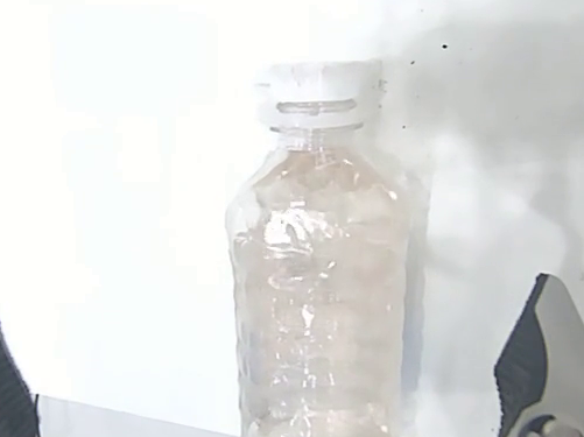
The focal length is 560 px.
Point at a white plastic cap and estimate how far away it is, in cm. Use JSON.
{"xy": [295, 94], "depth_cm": 18.2}
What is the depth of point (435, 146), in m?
0.213
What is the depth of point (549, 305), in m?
0.115
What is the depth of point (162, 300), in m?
0.271
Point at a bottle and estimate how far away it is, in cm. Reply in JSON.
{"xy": [315, 227], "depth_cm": 19.2}
